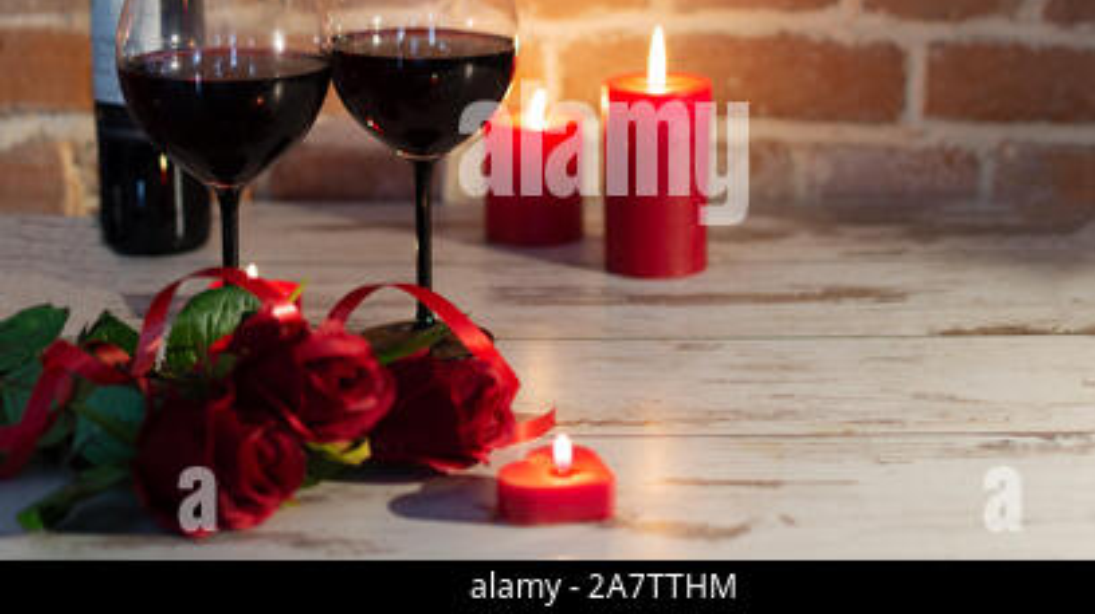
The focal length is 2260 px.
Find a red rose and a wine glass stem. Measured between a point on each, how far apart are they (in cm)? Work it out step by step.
Red rose: pixel (221, 451), depth: about 101.8 cm
Wine glass stem: pixel (425, 234), depth: about 125.6 cm
Difference in the image plane: about 11.8 cm
Depth difference = 125.6 - 101.8 = 23.8 cm
Distance = sqrt(difference in the image plane^2 + depth difference^2) = sqrt(11.8^2 + 23.8^2) = 26.6 cm
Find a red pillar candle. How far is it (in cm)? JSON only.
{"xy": [677, 167], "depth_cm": 137.6}
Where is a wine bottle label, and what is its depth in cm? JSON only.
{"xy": [106, 36], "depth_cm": 135.9}
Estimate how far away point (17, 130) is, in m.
1.588
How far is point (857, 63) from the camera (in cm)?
157.4
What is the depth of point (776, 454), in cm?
110.8
